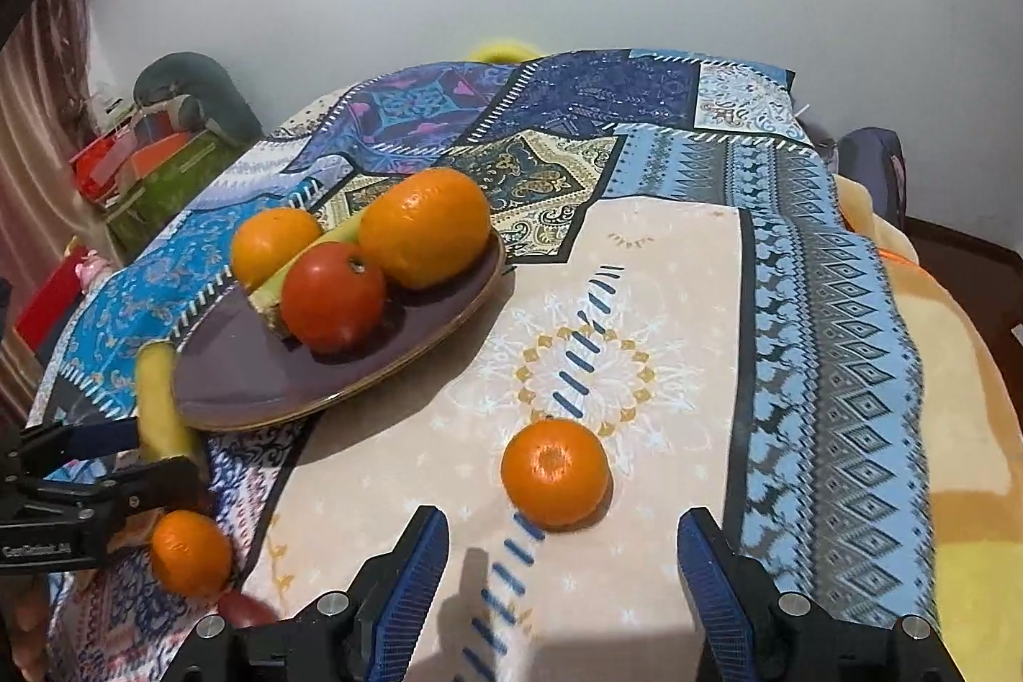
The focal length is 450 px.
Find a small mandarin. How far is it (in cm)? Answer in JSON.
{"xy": [556, 472], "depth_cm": 13.2}
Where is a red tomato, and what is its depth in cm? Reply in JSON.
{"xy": [332, 299], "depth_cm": 15.9}
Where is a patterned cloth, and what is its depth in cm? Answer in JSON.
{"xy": [826, 292], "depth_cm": 18.5}
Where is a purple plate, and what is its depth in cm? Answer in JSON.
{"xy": [235, 371], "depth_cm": 18.8}
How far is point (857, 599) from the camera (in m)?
0.111
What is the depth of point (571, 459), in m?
0.132
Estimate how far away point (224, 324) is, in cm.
21.1
